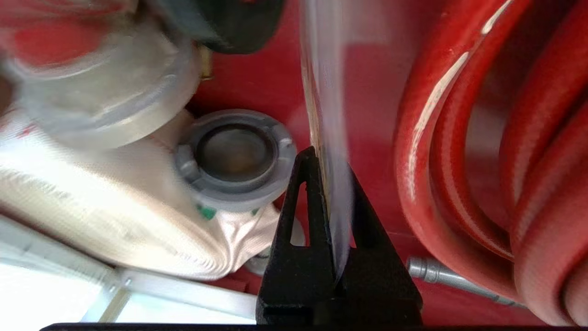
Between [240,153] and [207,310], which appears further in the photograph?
[207,310]

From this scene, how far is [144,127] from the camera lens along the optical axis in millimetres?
165

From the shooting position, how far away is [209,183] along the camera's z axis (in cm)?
24.6

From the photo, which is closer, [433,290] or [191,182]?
[191,182]

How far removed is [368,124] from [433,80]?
139mm

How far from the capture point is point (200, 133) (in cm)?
27.5

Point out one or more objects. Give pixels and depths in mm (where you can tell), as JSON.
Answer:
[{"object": "grey coupling", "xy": [235, 158], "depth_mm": 269}, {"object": "inspection card", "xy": [327, 91]}]

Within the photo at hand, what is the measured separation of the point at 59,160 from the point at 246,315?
0.285 m

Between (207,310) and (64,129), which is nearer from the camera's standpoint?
(64,129)

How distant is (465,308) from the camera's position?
0.404 metres

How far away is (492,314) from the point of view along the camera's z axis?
398 mm

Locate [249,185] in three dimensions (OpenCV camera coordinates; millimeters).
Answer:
(-39, 16, 251)

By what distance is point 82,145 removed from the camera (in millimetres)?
161

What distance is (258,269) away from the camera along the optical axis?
41.8 cm

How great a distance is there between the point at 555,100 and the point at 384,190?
226 millimetres

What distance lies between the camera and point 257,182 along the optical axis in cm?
25.3

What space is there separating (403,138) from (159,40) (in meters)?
0.141

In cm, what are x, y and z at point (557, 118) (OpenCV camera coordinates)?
(11.3, -2.1, 12.9)
